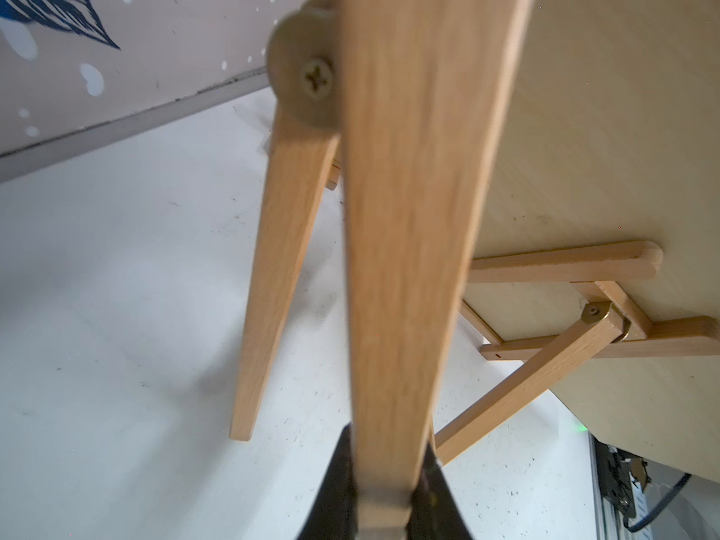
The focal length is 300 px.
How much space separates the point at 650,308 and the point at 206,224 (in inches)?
14.57

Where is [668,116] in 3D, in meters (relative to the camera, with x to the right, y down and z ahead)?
(0.135, -0.062, 0.121)

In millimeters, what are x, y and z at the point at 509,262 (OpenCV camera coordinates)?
(126, -6, 247)

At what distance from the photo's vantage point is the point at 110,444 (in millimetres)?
209

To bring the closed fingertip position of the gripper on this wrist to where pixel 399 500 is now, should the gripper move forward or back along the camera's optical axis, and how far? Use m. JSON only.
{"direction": "back", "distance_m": 0.027}

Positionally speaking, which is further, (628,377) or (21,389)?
(628,377)

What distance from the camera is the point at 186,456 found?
0.736ft

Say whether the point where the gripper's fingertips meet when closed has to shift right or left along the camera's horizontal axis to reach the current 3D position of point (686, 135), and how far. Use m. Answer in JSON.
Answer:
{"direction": "right", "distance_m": 0.135}

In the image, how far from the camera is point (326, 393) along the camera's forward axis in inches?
11.46

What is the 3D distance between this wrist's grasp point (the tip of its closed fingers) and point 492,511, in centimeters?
33.1

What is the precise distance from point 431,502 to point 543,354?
7.69 inches

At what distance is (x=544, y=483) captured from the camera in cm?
37.7

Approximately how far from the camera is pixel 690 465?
0.289 m

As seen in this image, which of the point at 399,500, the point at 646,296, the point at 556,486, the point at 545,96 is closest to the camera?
the point at 399,500

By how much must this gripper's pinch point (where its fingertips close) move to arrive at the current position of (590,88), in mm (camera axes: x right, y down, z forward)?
(102, -129, 38)

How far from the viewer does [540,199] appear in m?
0.193

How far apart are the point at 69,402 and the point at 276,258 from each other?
213 millimetres

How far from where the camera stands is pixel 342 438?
0.270ft

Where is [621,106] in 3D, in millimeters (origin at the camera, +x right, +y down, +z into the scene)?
(121, -71, 130)

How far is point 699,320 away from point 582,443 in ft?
1.249

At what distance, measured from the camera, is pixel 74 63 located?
0.271m

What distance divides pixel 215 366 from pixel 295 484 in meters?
0.109

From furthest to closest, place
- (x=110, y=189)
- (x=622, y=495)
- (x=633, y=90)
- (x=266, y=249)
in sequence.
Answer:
(x=622, y=495) → (x=110, y=189) → (x=633, y=90) → (x=266, y=249)

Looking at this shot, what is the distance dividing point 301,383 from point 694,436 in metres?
0.358

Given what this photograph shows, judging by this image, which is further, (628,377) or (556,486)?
(556,486)

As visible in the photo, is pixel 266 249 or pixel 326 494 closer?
pixel 326 494

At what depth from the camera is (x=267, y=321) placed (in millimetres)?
116
